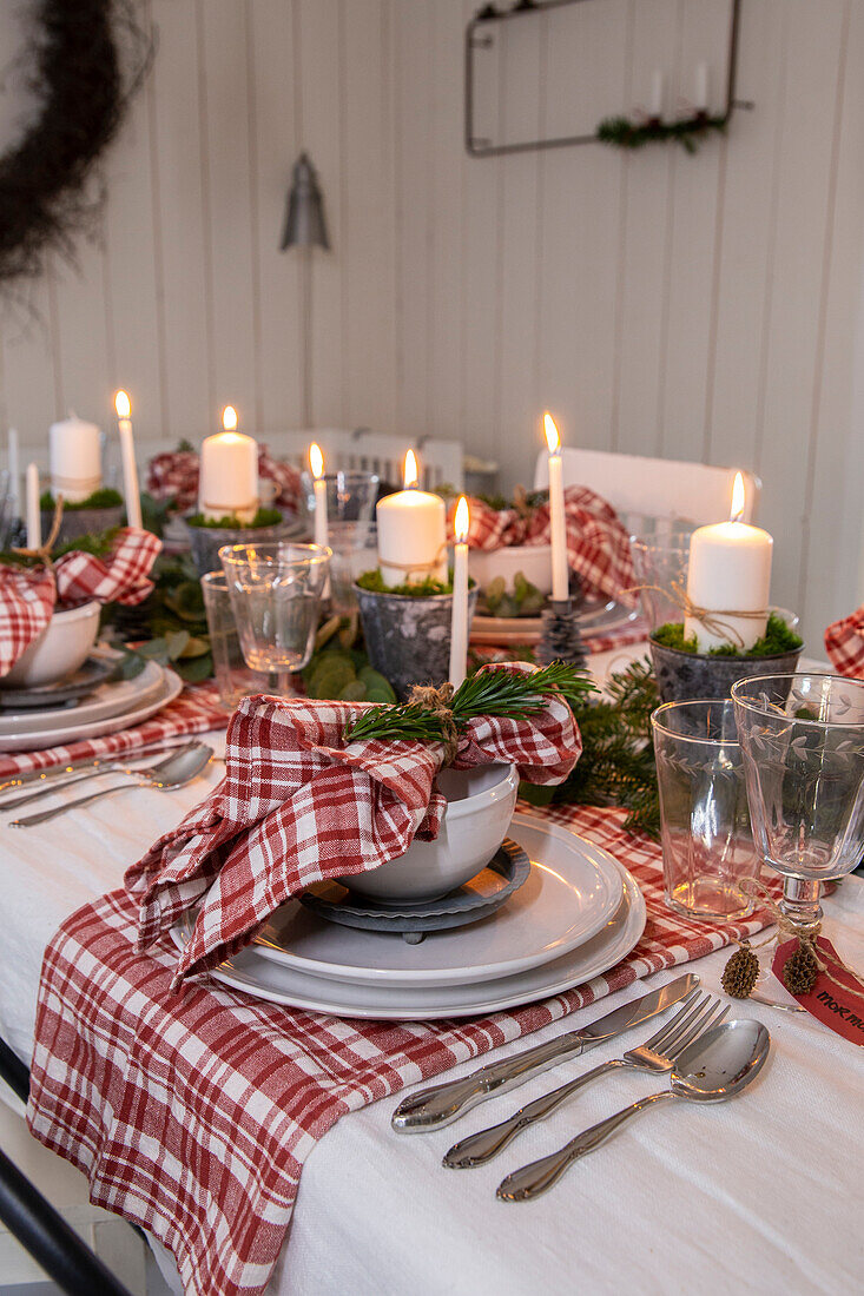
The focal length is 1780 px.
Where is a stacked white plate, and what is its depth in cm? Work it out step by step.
Position in the image: (462, 959)
Edges: (217, 979), (641, 905)
Size in the image = sqrt((641 - 217)^2 + (979 - 905)^2) = 430 px
Physical size: about 26.6 cm
Depth = focal length * physical size / size in the image = 1780 * 26.6 / 430 = 110.1 cm
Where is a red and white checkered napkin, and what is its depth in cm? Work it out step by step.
Position in the image: (312, 814)
Edges: (133, 892), (562, 701)
Size in the image = sqrt((562 - 133)^2 + (892 - 701)^2) = 470 px
Physical size: about 29.0 cm
Depth = focal length * physical size / size in the image = 1780 * 29.0 / 470 = 109.8 cm
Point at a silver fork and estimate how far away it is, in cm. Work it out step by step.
Position in the image: (633, 1060)
Edges: (447, 1164), (730, 1006)
Size in the image = sqrt((730 - 447)^2 + (1164 - 1006)^2) = 324 px
Physical size: about 18.7 cm
Depth = focal length * physical size / size in the image = 1780 * 18.7 / 324 = 102.7 cm
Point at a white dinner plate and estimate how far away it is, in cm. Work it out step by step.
Position in the image: (448, 996)
Edges: (218, 980), (634, 945)
Size in the image = sqrt((634 - 218)^2 + (980 - 945)^2) = 417 px
Physical size: about 25.3 cm
Depth = focal length * physical size / size in the image = 1780 * 25.3 / 417 = 108.0 cm
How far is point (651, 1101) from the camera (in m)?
1.00
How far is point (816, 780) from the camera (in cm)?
108.9
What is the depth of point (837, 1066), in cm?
104.7
